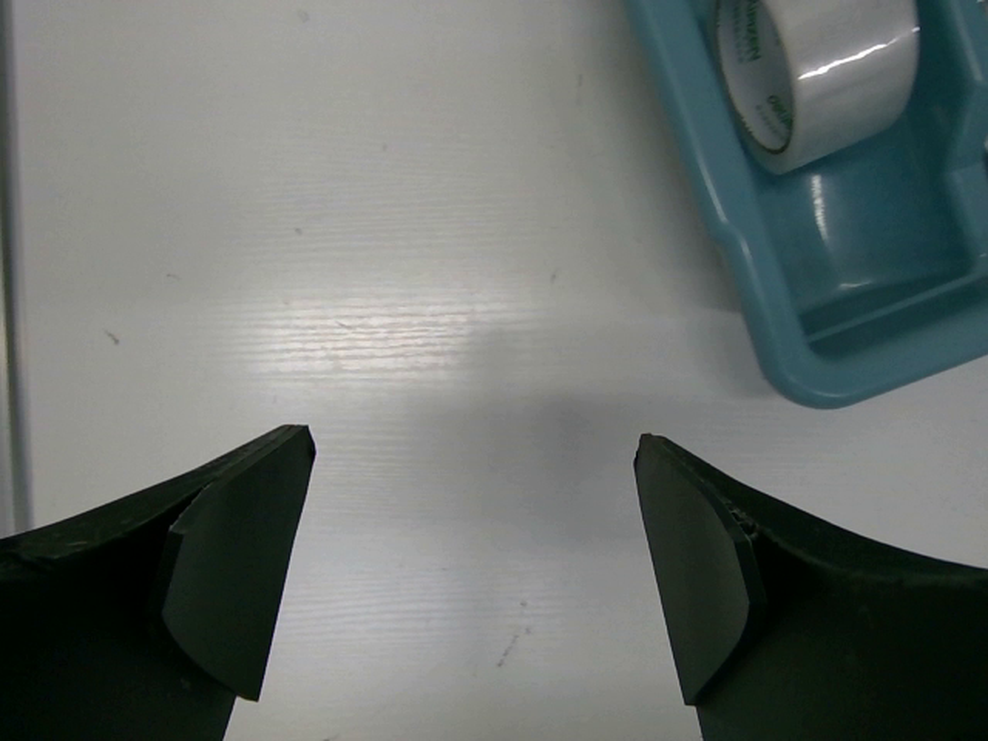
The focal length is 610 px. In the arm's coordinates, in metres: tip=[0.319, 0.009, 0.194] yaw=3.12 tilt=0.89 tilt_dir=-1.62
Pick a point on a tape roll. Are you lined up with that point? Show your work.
Tape roll: at (818, 70)
Spot straight below the gripper: (475, 408)
Offset right in the picture ≈ 0.136 m
Offset up in the picture ≈ 0.139 m
Picture right, in the arm's axes = (cos(yaw), sin(yaw)) = (cos(3.12), sin(3.12)) = (-1.000, 0.022)
Picture up, in the arm's axes = (-sin(yaw), cos(yaw)) = (-0.022, -1.000)
Move = offset right × picture right + offset up × picture up = 0.136 × (-1.000, 0.022) + 0.139 × (-0.022, -1.000) = (-0.139, -0.136) m
New position = tip + move = (0.319, 0.009) + (-0.139, -0.136) = (0.180, -0.127) m
Length of the move = √((-0.139)² + (-0.136)²) = 0.194 m
Lined up (within 0.02 m)? 0.194 ≥ 0.02, so no
